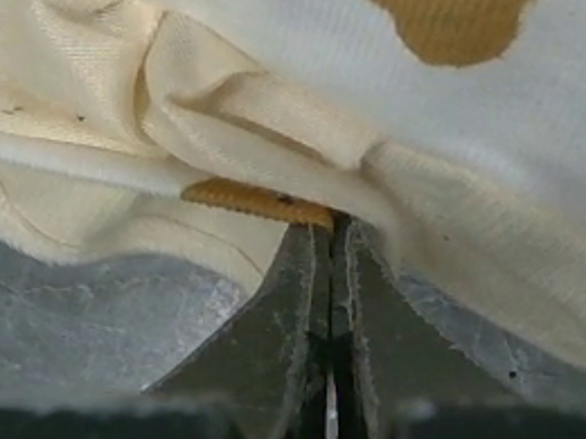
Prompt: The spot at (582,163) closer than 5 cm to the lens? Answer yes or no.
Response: No

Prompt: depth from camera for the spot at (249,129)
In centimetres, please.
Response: Maybe 13.9 cm.

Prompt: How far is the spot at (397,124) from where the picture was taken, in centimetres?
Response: About 12.9 cm.

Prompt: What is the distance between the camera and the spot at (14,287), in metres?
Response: About 0.294 m from the camera.

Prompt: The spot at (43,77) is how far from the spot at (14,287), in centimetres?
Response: It's about 16.0 cm.

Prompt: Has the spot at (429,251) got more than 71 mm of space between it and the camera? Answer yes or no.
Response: Yes

